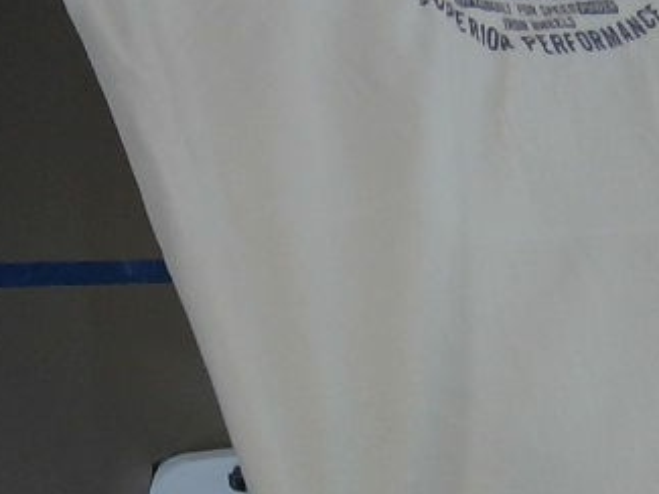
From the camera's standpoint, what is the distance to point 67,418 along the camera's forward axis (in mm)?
380

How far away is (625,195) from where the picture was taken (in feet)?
1.22

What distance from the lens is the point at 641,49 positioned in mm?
416

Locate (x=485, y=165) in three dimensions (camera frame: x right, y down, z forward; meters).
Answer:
(0.056, -0.029, 0.344)

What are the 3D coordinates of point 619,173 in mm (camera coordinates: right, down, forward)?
(113, -29, 377)

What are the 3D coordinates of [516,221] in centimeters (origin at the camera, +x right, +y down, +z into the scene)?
(6.6, -0.9, 33.8)

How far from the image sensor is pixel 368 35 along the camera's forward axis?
345 millimetres

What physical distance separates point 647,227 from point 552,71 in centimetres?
7.3

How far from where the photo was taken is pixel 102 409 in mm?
385

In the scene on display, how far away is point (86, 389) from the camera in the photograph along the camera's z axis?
38.3cm

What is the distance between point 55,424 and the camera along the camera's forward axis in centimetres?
37.8

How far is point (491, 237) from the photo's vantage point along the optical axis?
32.8 cm

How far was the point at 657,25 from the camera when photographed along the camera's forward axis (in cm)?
42.6
